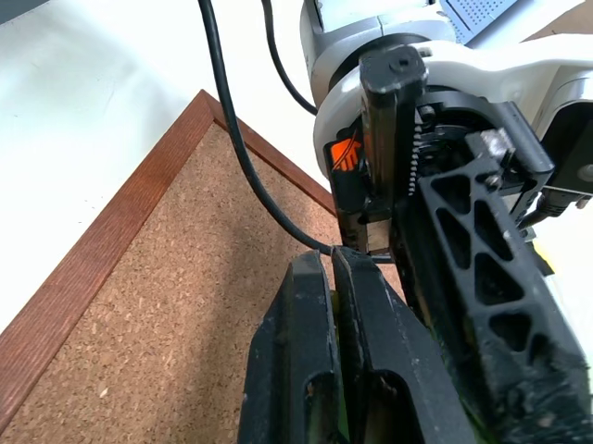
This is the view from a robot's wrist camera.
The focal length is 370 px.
viewer distance to the spot at pixel column 384, row 90 (cm): 8.3
the spot at pixel column 255, row 384 z distance from camera (cm): 6.0
foreground pick, the spot at pixel column 185, row 364 vs the spot at pixel column 202, row 139: spot at pixel column 185, row 364
straight-line distance the spot at pixel column 246, row 122 to the spot at pixel column 185, row 364 (cm): 17.4
distance from the spot at pixel column 202, row 139 to the spot at pixel column 255, row 384 (cm): 17.5
